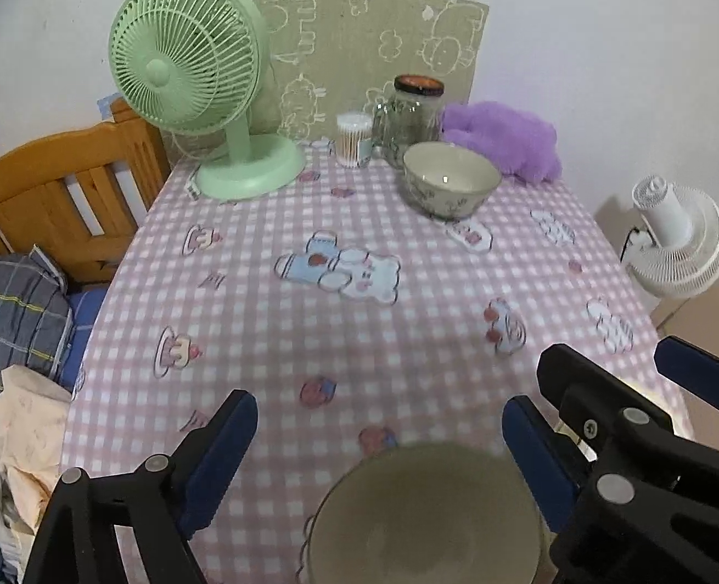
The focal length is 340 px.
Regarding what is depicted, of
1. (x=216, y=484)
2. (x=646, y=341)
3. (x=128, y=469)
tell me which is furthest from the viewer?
(x=646, y=341)

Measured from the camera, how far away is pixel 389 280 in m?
0.36

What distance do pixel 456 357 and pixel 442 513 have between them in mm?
162

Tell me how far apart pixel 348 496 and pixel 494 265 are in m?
0.31

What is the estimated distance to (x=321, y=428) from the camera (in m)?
0.26

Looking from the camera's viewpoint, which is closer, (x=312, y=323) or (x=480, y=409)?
(x=480, y=409)

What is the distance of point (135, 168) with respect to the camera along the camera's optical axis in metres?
0.51

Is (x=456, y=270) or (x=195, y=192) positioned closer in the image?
(x=456, y=270)

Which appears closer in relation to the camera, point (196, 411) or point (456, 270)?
point (196, 411)

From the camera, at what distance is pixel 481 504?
0.16m

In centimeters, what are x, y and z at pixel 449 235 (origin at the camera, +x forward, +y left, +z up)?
(40.7, -11.1, 7.1)

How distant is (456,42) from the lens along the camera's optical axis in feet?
1.37

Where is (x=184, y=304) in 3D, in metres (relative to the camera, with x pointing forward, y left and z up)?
(0.327, 0.187, -0.013)

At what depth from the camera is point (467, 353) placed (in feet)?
1.00

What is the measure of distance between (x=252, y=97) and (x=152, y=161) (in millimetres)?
333

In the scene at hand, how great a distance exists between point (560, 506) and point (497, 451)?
0.712 ft

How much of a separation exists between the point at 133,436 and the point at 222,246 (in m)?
0.24

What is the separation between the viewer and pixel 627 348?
1.016 feet

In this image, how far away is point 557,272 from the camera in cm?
38.1

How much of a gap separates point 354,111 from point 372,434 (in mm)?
500

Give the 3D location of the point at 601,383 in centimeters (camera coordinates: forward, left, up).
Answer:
(7.1, -6.5, -2.4)

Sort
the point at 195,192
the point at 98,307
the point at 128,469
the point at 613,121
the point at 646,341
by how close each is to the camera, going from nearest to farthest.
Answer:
the point at 128,469, the point at 646,341, the point at 195,192, the point at 613,121, the point at 98,307

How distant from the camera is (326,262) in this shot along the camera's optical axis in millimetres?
371
